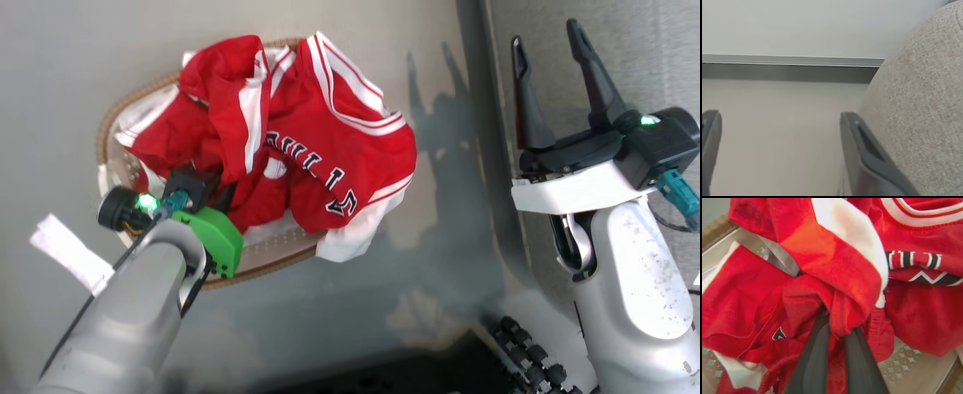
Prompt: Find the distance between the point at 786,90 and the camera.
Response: 59.3 cm

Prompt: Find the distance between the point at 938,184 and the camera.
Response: 16.3 cm

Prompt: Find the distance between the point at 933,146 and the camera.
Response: 17.5 cm

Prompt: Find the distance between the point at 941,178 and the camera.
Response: 16.3 cm

